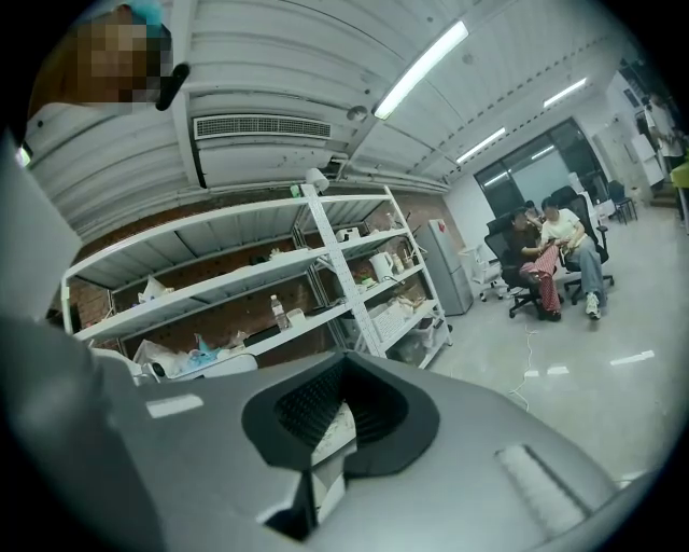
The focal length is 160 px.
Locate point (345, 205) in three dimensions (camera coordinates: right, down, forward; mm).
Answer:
(-18, -665, 1477)

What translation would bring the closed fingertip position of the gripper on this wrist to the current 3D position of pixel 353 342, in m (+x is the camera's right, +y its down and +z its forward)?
(0.074, 0.621, 1.439)

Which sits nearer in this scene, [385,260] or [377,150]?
[385,260]

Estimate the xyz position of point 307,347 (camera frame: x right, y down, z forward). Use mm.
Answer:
(-382, 703, 1461)

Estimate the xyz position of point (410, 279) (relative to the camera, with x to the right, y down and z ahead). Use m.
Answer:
(0.695, 0.054, 1.696)

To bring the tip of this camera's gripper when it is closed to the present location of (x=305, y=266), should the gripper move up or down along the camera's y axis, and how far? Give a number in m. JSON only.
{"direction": "up", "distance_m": 0.122}

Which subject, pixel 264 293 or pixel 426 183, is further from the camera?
pixel 426 183

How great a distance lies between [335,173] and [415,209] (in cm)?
193.5

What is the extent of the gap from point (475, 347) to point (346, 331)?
1.342 meters

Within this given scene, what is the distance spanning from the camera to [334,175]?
6.386ft

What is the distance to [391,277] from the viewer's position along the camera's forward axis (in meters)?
1.339

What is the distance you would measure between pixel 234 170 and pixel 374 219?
1.907 m

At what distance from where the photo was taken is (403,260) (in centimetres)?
161.5

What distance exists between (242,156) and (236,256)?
0.922 metres

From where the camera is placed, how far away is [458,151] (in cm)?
234.4

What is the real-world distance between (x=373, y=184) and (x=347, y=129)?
0.937 metres

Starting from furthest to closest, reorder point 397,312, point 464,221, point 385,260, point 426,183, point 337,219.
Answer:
1. point 464,221
2. point 426,183
3. point 337,219
4. point 385,260
5. point 397,312

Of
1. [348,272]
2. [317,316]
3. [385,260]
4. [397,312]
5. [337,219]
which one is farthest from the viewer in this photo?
[337,219]

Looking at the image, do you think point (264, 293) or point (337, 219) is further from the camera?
point (337, 219)

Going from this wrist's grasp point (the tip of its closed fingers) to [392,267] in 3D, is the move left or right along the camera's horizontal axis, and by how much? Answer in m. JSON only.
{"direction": "right", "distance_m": 0.452}

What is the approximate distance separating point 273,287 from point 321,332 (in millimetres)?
645

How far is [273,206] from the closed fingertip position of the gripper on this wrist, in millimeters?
1139

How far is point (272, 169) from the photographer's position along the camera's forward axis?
1.442 metres

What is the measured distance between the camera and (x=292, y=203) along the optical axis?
1.068m

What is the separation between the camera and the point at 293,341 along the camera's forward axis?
1422mm

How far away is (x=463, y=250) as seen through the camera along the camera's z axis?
336.3 centimetres

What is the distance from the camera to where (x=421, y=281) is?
1861 millimetres
